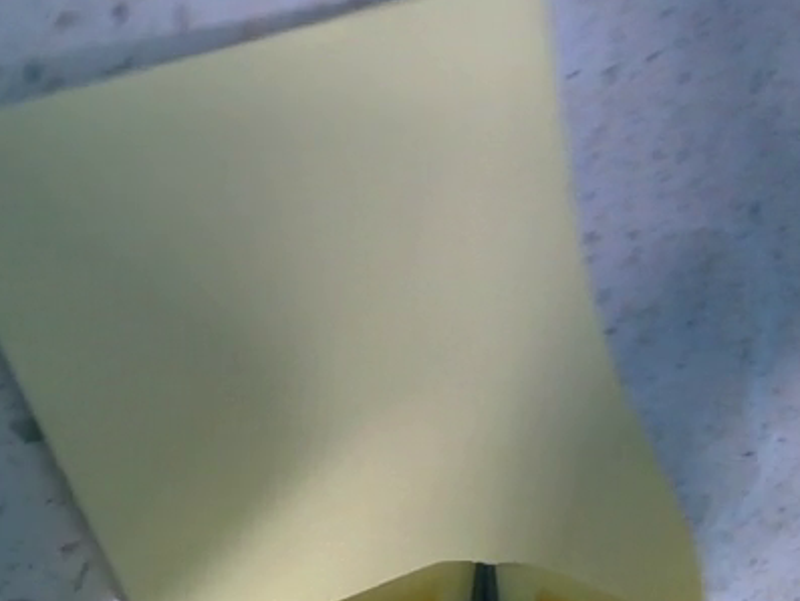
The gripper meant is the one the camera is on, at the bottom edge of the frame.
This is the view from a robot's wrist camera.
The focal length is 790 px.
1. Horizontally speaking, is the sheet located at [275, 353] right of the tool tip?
no
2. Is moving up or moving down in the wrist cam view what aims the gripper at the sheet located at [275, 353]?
It's up.
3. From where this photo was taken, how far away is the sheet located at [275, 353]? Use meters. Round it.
The camera is 0.11 meters from the sheet located at [275, 353].
